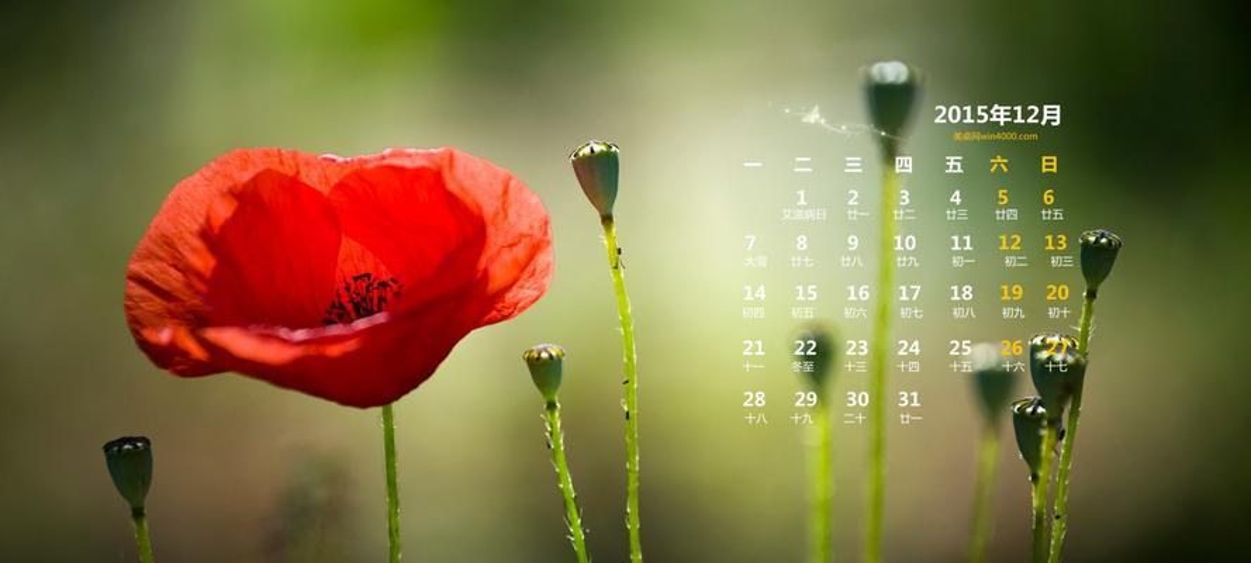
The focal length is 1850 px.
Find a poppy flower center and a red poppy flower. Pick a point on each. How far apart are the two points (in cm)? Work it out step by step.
Poppy flower center: at (362, 297), depth ~ 34.8 cm
Red poppy flower: at (332, 266), depth ~ 33.9 cm
Offset in the image plane ~ 0.7 cm
Depth offset = 34.8 - 33.9 = 0.9 cm
Distance = sqrt(offset in the image plane**2 + depth offset**2) = sqrt(0.7**2 + 0.9**2) = 1.1 cm
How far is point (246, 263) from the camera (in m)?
0.32
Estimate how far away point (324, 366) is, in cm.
29.2
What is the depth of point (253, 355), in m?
0.29
